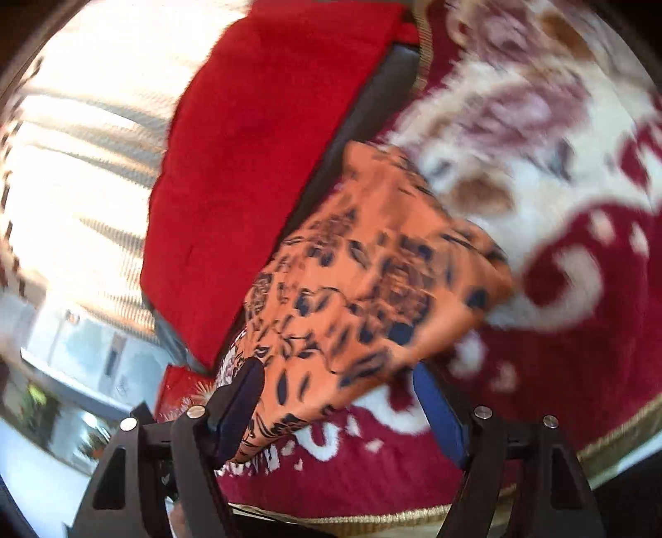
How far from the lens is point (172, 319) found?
84.9 centimetres

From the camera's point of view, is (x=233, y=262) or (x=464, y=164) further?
(x=233, y=262)

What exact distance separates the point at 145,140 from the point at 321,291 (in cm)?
94.3

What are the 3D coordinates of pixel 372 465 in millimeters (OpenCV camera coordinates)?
(24, 117, 140)

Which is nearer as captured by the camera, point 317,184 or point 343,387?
point 343,387

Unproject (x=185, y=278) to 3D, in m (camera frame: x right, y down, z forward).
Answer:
(-0.482, -0.038, 0.716)

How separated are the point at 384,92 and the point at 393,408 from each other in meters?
0.44

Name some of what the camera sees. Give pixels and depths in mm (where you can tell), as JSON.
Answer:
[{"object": "orange floral garment", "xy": [372, 269]}, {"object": "red cushion", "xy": [256, 165], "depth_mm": 472}, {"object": "plush blanket", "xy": [559, 207]}]

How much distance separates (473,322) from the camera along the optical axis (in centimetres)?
9.7

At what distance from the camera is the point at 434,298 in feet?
0.36

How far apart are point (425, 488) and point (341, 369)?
90mm

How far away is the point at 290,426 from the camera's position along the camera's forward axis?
17.9cm

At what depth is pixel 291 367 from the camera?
0.20 metres

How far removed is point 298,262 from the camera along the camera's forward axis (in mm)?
266

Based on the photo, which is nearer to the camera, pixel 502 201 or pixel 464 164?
pixel 502 201

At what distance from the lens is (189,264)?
681mm

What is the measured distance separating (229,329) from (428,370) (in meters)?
0.72

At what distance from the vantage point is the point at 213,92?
406mm
